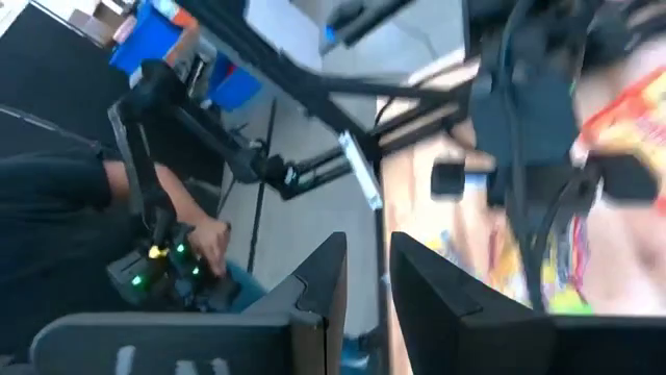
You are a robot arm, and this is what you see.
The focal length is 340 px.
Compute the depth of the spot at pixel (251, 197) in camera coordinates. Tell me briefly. Around 2.360 metres.
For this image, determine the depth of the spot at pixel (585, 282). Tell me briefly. 0.381 metres, roughly.
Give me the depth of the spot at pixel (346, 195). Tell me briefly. Around 1.755 metres.
